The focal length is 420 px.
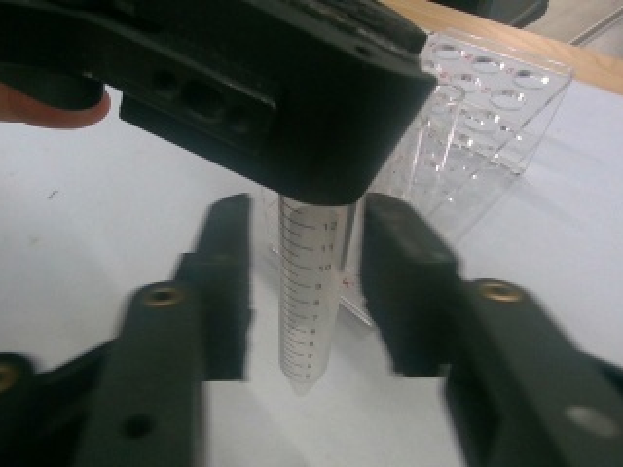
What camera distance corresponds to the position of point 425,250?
0.08 metres

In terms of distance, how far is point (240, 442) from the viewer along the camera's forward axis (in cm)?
18.0

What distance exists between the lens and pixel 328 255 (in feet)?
0.31

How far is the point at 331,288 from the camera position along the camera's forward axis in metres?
0.10

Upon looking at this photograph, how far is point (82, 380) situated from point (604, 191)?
30.8cm

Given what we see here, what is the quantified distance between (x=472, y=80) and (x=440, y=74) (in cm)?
1.7

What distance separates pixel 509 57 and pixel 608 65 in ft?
0.78

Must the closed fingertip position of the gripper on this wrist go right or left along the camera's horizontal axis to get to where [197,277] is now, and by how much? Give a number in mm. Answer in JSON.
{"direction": "left", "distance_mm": 21}

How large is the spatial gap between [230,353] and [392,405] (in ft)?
0.43

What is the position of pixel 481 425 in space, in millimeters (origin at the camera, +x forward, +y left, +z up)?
(66, -26, -29)

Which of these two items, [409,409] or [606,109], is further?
[606,109]

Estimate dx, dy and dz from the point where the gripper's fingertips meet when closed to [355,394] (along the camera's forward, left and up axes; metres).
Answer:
(0.082, -0.020, -0.067)

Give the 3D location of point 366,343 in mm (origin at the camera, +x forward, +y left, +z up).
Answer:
(210, -27, -54)

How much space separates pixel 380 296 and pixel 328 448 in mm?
116

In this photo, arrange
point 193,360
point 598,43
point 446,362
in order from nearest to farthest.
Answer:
1. point 193,360
2. point 446,362
3. point 598,43

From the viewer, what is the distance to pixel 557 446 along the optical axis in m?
0.05

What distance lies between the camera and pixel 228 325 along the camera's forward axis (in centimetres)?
7.9

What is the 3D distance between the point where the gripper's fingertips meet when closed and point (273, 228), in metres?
0.14

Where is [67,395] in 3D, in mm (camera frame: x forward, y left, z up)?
(62, 38, -25)

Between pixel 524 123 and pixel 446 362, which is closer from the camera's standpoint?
pixel 446 362

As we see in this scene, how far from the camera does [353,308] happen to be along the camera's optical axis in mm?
217

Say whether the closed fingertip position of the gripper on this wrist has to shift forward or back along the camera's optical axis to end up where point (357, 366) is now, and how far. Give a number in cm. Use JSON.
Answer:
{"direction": "forward", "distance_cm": 9.0}

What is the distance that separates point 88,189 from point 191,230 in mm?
88

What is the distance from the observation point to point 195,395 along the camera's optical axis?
5.5 cm

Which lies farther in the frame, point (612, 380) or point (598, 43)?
point (598, 43)

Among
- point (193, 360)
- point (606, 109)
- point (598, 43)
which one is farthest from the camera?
point (598, 43)

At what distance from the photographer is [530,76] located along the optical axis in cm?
23.2
